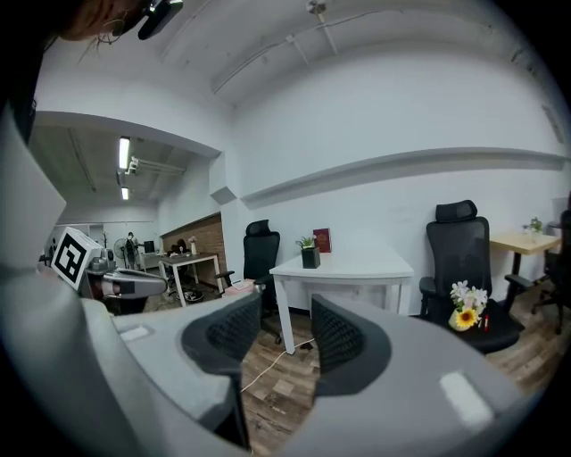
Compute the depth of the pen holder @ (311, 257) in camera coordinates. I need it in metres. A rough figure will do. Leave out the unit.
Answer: 0.77
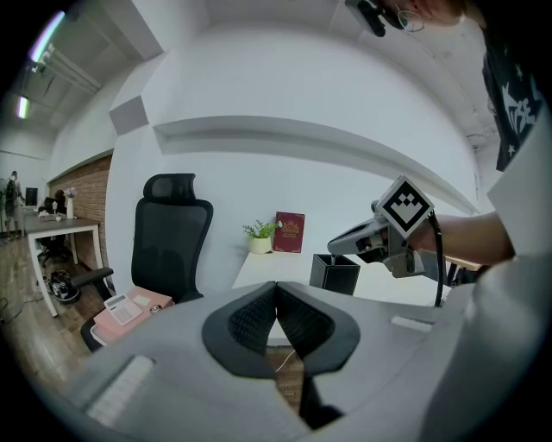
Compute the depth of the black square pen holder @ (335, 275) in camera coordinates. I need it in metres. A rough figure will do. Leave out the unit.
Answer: 0.25
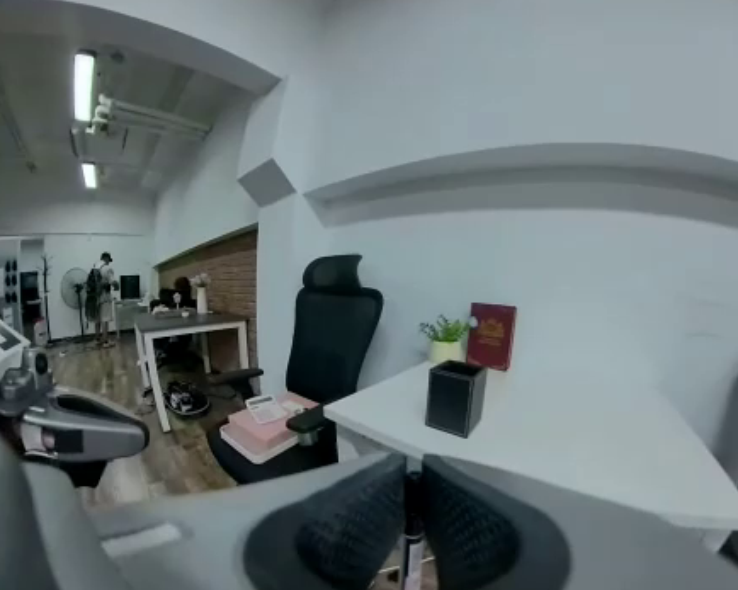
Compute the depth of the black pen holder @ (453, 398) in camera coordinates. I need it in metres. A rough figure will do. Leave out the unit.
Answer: 0.40
